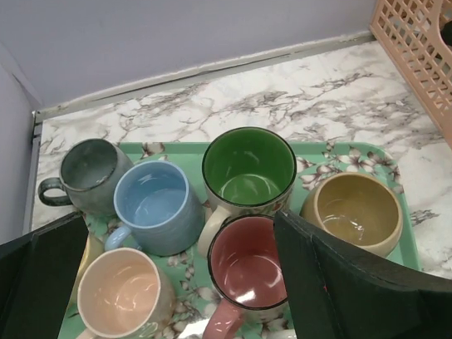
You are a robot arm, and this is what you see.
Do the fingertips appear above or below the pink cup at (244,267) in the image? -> above
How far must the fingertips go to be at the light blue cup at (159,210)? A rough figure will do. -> 31 cm
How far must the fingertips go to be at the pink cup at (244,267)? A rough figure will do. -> 27 cm
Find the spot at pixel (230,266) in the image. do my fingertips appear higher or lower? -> higher
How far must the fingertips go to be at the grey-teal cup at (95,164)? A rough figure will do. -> 32 cm
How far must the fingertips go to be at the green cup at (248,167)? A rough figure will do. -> 30 cm
